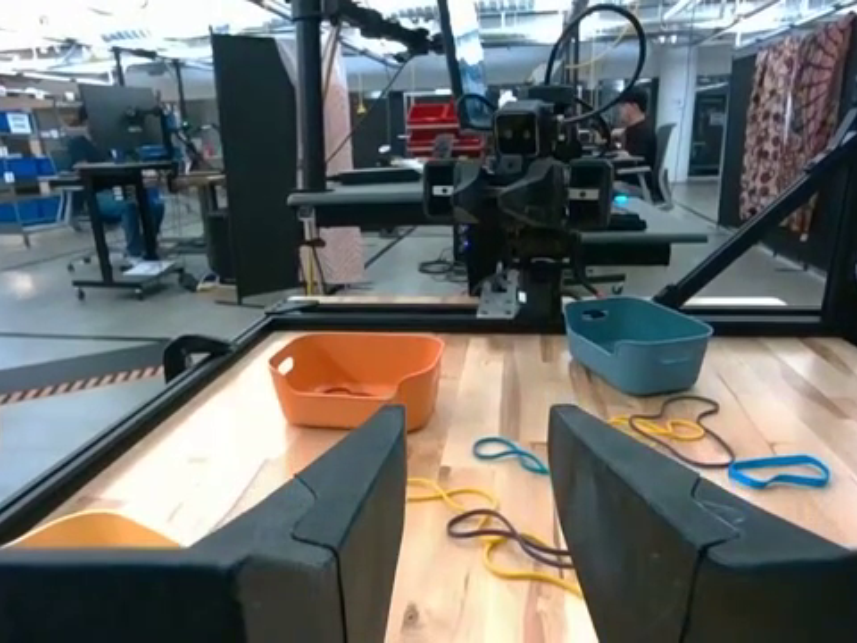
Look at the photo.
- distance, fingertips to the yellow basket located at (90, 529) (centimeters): 29.1
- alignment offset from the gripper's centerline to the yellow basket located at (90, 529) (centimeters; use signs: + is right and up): [-19.2, -15.3]
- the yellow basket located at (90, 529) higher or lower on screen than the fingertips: lower
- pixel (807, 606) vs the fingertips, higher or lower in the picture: lower
